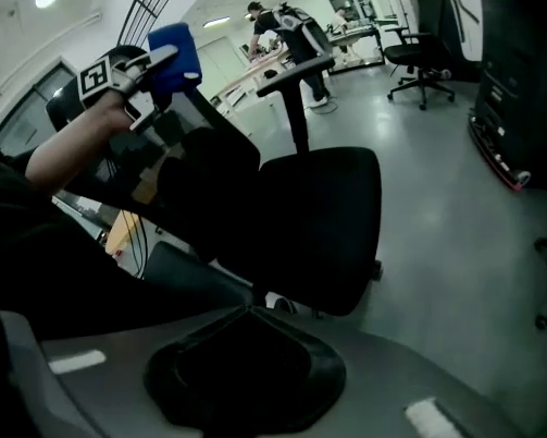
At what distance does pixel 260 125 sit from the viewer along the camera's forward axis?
2377 mm

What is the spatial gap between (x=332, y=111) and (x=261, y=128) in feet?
3.51

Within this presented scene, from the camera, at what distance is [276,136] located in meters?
1.92

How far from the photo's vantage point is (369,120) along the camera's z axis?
1312mm

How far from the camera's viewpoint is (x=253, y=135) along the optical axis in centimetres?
229.4

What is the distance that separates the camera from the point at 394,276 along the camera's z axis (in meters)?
0.73

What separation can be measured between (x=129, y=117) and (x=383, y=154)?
1.40 m

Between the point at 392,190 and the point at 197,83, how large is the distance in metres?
1.11

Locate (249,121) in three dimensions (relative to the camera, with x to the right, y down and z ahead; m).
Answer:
(-0.401, -1.788, 2.758)

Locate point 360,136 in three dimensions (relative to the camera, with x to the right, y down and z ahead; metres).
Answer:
(0.747, -0.690, 1.264)

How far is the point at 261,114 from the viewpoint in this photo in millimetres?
2645

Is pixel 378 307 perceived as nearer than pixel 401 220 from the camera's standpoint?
Yes

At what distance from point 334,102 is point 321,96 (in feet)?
0.67

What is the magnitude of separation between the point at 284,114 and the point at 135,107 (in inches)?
94.87

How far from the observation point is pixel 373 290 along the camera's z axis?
2.472 feet

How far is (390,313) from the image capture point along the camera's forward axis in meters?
0.65

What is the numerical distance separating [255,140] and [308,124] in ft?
2.63

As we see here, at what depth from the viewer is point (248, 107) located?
3406 millimetres

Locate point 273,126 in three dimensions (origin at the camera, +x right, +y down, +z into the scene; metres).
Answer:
(0.023, -1.272, 2.133)
